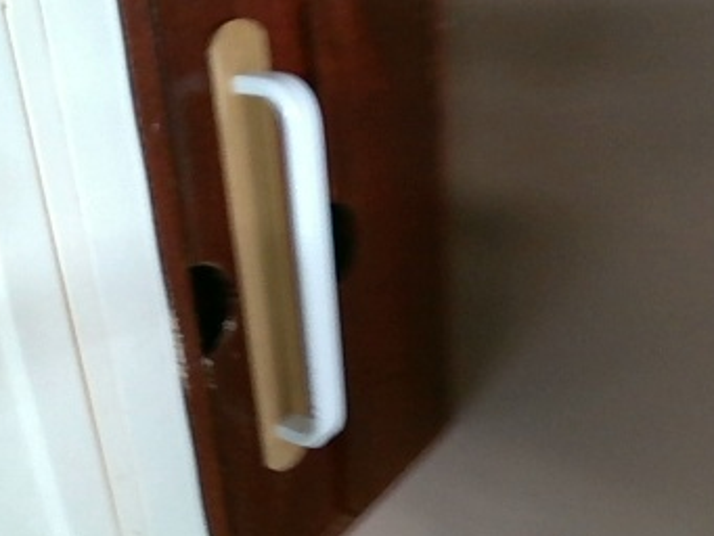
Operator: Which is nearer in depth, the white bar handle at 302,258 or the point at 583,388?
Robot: white bar handle at 302,258
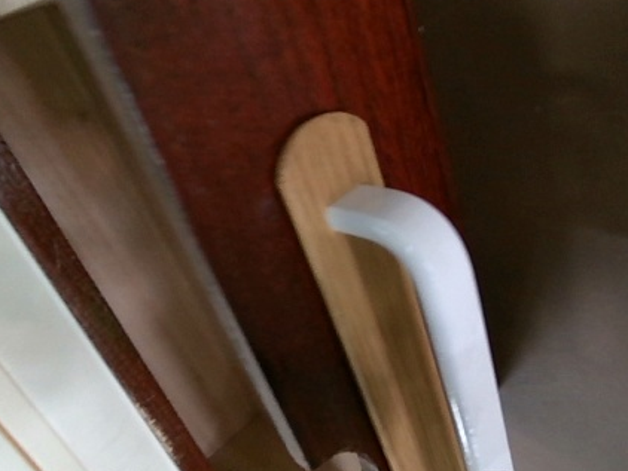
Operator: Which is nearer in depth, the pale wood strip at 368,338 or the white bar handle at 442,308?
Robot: white bar handle
